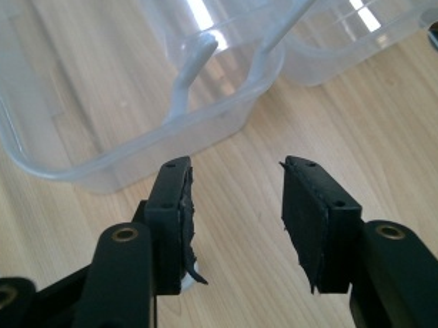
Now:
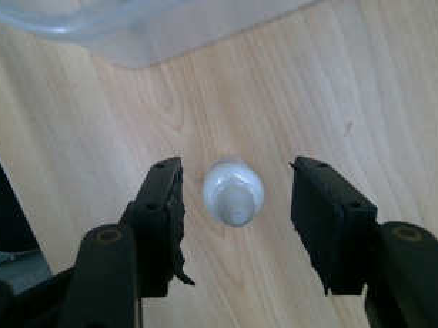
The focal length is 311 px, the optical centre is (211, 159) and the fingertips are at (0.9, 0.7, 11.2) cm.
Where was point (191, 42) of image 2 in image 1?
[144, 173]
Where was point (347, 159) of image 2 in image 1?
[264, 240]
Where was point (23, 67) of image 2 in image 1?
[25, 203]
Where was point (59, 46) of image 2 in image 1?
[52, 185]
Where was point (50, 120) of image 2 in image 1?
[42, 238]
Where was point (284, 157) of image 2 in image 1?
[218, 243]
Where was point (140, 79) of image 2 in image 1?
[110, 200]
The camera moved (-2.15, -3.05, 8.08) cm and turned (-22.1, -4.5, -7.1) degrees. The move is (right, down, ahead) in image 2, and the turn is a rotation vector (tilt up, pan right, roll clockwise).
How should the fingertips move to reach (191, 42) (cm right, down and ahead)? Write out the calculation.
In image 1: (144, 173)
Lens distortion: small
Corrected for the turn = (144, 173) rotated by (22.1, 4.5, 7.1) degrees = (172, 42)
Shift in x = 172 - 191 = -19 px
Pixels from centre = 172 - 211 = -39 px
Depth = (focal length · move right - pixels from centre · move ahead) / shift = (311 · (-2.15) - (-39) · 8.08) / (-19) = (-668.65 - (-315.12)) / (-19) = -353.53 / (-19) = 18.6 cm
Right of the camera = (x - centre x) · depth / focal length = (191 - 211) · 18.6 / 311 = -1.2 cm
Down from the camera = (y - centre y) · depth / focal length = (42 - 159) · 18.6 / 311 = -7.0 cm
From the fingertips = (right, down, depth) - fingertips = (-1.2, -7.0, 18.6) - (0.9, 0.7, 11.2) = (-2.1, -7.7, 7.4) cm
Between the fingers? no
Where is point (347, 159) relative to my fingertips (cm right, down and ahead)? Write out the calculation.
In image 1: (264, 240)
Lens distortion: small
Corrected for the turn = (264, 240) rotated by (22.1, 4.5, 7.1) degrees = (285, 126)
Shift in x = 285 - 347 = -62 px
Pixels from centre = 285 - 211 = 74 px
Depth = (focal length · move right - pixels from centre · move ahead) / shift = (311 · (-2.15) - 74 · 8.08) / (-62) = (-668.65 - 597.92) / (-62) = -1266.57 / (-62) = 20.4 cm
Right of the camera = (x - centre x) · depth / focal length = (347 - 211) · 20.4 / 311 = 8.9 cm
Down from the camera = (y - centre y) · depth / focal length = (159 - 159) · 20.4 / 311 = 0.0 cm
From the fingertips = (right, down, depth) - fingertips = (8.9, 0.0, 20.4) - (0.9, 0.7, 11.2) = (8.0, -0.7, 9.2) cm
Between the fingers? no
